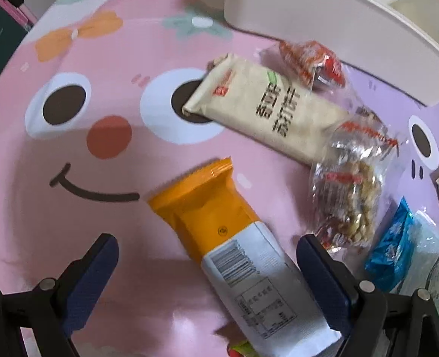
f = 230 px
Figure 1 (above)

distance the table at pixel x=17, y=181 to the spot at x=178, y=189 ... 0.130m
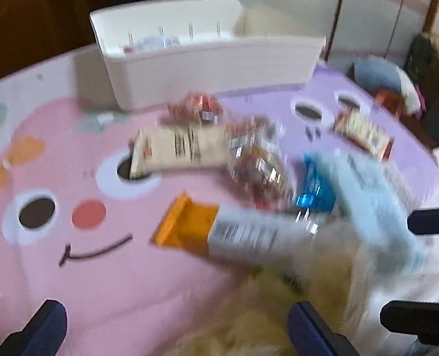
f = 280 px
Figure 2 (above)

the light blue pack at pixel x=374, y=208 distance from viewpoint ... 0.225m
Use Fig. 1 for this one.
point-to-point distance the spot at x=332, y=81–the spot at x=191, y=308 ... 0.181m
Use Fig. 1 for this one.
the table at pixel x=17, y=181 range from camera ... 0.126m
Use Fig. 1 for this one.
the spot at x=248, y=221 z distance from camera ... 0.110m
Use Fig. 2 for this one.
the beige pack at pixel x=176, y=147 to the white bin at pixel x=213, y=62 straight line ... 0.125m
